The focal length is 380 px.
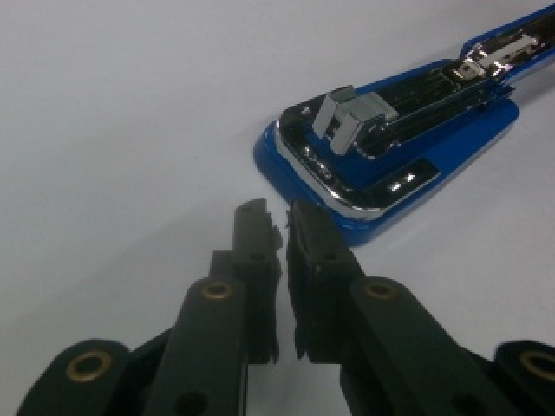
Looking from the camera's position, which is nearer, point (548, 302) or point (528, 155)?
point (548, 302)

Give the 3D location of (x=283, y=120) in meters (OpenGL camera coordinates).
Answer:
(0.002, 0.033, -0.143)

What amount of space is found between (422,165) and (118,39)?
0.474 feet

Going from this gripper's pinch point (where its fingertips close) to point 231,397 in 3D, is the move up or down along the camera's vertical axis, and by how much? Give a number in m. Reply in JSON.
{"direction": "down", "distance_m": 0.017}

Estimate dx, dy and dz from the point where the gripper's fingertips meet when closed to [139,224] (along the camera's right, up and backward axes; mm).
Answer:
(-44, 2, -8)

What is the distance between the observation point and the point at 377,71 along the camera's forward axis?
0.202 m

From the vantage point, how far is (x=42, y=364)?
9.3 centimetres

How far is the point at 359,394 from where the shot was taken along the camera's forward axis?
0.068 metres

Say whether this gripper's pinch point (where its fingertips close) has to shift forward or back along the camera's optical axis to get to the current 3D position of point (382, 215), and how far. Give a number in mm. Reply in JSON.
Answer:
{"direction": "forward", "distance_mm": 23}

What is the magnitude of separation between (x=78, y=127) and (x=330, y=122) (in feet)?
0.307

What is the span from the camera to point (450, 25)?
25.0 cm

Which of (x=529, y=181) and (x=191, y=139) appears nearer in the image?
(x=191, y=139)

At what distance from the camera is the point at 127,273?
0.112 metres

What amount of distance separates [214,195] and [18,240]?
0.212 ft

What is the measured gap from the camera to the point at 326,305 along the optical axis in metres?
0.076

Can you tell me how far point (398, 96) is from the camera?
0.142 meters

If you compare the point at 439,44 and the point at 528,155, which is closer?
the point at 528,155

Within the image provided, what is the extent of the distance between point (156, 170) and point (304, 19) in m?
0.135

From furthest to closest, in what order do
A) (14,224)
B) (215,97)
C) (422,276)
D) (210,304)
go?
(215,97)
(422,276)
(14,224)
(210,304)

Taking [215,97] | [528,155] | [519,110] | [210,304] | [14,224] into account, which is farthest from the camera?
[519,110]

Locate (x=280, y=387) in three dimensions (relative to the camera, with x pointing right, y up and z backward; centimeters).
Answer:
(0.1, -5.1, -10.7)

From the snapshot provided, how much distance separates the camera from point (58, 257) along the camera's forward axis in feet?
0.358

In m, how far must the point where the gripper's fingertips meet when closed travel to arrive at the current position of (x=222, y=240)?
0.022

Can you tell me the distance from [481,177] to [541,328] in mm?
66

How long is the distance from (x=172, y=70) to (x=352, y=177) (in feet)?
0.312

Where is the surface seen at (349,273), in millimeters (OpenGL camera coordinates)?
(14, -13, -76)

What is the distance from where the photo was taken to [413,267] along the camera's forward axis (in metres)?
0.140
